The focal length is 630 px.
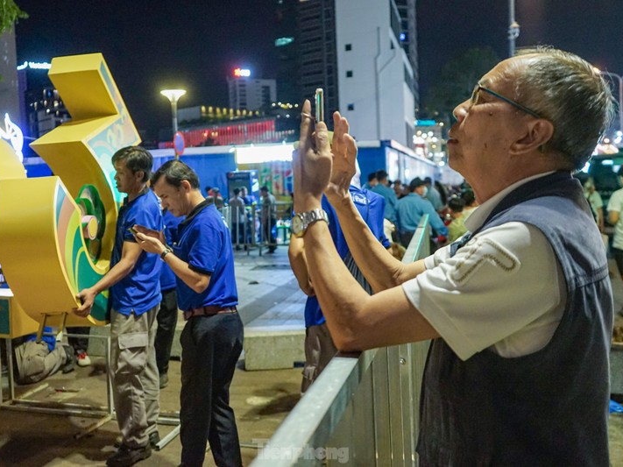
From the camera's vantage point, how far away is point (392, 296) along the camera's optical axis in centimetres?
153

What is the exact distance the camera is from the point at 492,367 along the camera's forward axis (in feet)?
4.86

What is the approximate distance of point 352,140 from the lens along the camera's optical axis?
2.29m

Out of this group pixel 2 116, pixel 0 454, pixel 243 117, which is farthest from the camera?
pixel 243 117

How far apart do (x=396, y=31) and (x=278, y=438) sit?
71.0 meters

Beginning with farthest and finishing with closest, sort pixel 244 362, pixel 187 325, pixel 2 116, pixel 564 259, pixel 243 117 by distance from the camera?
pixel 243 117
pixel 2 116
pixel 244 362
pixel 187 325
pixel 564 259

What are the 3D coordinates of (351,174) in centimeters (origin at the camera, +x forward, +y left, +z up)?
(232, -15, 22)

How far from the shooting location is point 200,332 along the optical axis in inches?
159

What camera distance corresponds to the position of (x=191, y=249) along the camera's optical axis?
162 inches

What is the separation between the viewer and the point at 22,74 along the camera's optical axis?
39.9 metres

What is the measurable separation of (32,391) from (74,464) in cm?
211

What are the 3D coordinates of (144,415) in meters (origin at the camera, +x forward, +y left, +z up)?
(4.84, 1.29, -1.40)

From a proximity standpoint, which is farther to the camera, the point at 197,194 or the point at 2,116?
the point at 2,116

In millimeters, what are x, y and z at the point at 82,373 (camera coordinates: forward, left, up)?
(7337, 2675, -1640)

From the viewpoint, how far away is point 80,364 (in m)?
7.60

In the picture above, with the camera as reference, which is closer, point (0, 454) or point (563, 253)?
point (563, 253)

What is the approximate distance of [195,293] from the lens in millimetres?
4089

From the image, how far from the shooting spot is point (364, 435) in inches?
73.2

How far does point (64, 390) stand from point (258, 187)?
58.2ft

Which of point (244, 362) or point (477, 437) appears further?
point (244, 362)

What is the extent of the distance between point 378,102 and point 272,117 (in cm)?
1076

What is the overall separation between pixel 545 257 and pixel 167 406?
5343 millimetres

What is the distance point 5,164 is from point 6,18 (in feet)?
15.9
